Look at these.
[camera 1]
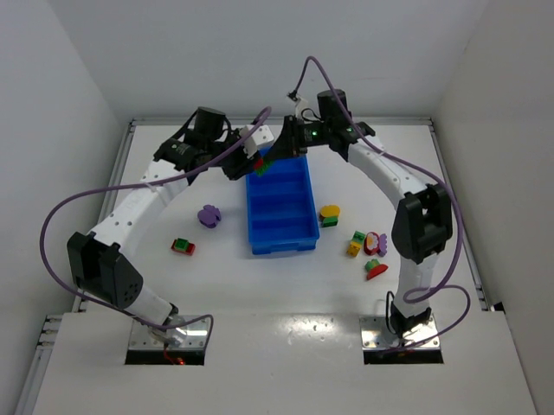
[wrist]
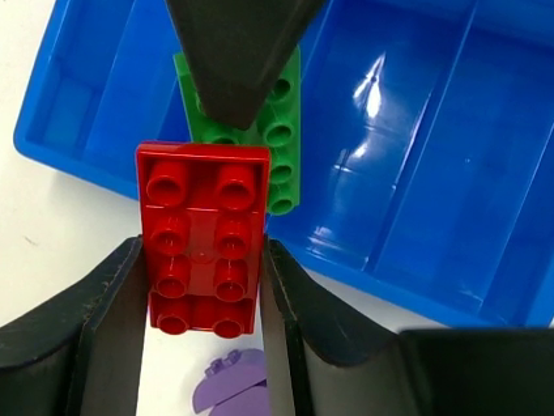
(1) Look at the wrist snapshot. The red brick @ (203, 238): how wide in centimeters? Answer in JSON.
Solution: {"result_cm": 3.1}
